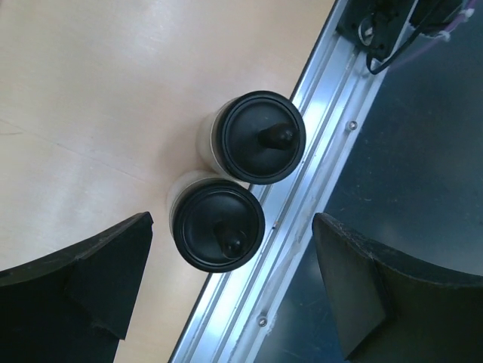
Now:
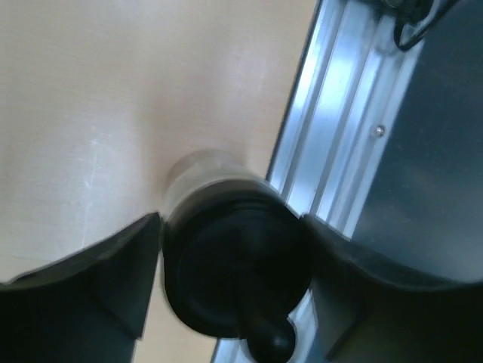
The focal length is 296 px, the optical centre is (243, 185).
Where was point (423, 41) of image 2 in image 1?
[385, 71]
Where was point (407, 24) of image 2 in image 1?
[375, 59]
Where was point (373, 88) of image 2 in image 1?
[351, 95]
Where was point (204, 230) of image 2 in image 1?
moved
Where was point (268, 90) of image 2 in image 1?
[281, 80]
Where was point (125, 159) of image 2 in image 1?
[178, 104]
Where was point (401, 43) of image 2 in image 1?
[372, 69]
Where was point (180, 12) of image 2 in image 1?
[234, 19]
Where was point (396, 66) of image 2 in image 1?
[367, 84]
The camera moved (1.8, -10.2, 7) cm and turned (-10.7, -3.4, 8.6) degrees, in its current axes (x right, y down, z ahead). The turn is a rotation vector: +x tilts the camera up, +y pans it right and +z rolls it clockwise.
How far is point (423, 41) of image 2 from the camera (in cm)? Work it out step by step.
Same point in image 1: (385, 71)
Lens distortion: small
With the camera's turn undone = (385, 71) rotated by (10.7, 3.4, -8.6) degrees = (398, -28)
Parallax in y = -28 - 41 = -69 px
Pixels from centre = -28 - 185 = -213 px
Depth = (focal length * move down - pixels from centre * move ahead) / parallax = (296 * (-10.2) - (-213) * 7) / (-69) = (-3019.2 - (-1491)) / (-69) = -1528.2 / (-69) = 22.1 cm
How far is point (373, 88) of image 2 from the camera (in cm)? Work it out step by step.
Same point in image 1: (351, 95)
Lens distortion: small
With the camera's turn undone = (351, 95) rotated by (10.7, 3.4, -8.6) degrees = (361, 8)
Parallax in y = 8 - 88 = -80 px
Pixels from centre = 8 - 185 = -177 px
Depth = (focal length * move down - pixels from centre * move ahead) / parallax = (296 * (-10.2) - (-177) * 7) / (-80) = (-3019.2 - (-1239)) / (-80) = -1780.2 / (-80) = 22.3 cm
